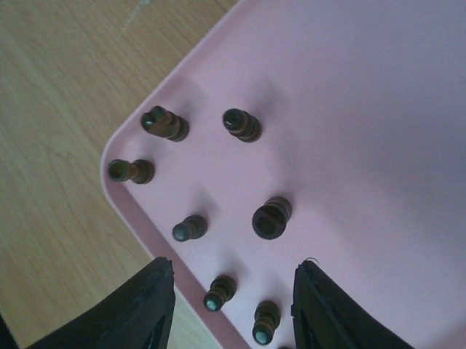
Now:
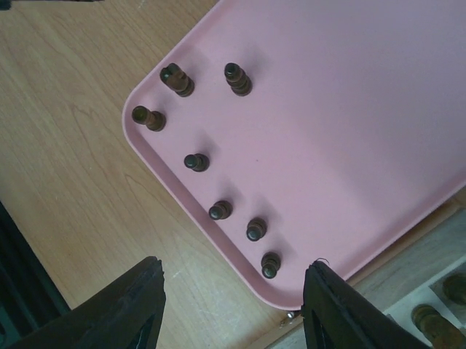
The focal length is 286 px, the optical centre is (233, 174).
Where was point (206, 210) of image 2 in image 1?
[203, 286]
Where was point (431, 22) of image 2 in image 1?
out of view
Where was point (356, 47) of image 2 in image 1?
[402, 80]
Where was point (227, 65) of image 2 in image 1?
[226, 112]
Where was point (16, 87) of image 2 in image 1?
out of view
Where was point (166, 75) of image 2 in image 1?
[148, 123]
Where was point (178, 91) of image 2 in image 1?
[167, 137]
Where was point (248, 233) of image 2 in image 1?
[256, 332]
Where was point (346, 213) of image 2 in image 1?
[388, 304]
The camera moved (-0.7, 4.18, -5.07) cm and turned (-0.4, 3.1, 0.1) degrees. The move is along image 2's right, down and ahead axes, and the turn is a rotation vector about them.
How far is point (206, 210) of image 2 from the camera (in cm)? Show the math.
In image 1: (203, 286)
Lens distortion: small
Corrected for the turn = (203, 286) rotated by (0.4, -3.1, -0.1) degrees = (188, 285)
Disparity in y = 285 - 210 = 75 px
Pixels from centre = 285 - 174 = 111 px
Depth = (focal length · move down - pixels from centre · move ahead) / disparity = (286 · 4.18 - 111 · (-5.07)) / 75 = (1195.48 - (-562.77)) / 75 = 1758.25 / 75 = 23.4 cm
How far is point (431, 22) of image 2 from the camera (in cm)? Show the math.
In image 1: out of view, so can't triangulate
Estimated depth ≈ 20.4 cm
